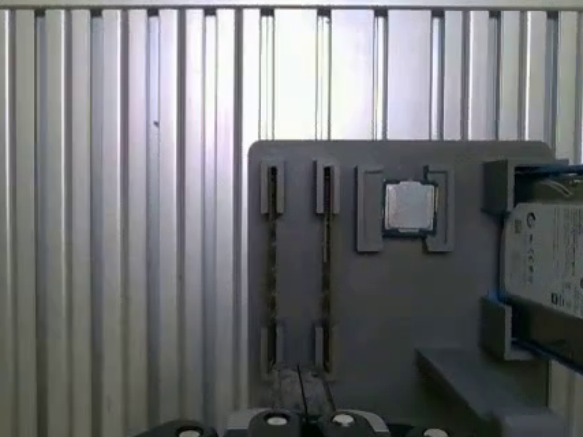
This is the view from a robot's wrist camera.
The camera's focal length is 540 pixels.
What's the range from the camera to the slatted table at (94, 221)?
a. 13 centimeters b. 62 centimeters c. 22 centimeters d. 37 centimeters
d.
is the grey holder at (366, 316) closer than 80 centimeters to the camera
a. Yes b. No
a.
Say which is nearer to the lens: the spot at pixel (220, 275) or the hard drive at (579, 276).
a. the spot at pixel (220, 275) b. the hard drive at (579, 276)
b.
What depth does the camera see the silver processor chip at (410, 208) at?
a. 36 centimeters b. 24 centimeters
a.
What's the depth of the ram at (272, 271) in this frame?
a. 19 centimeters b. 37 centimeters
b.
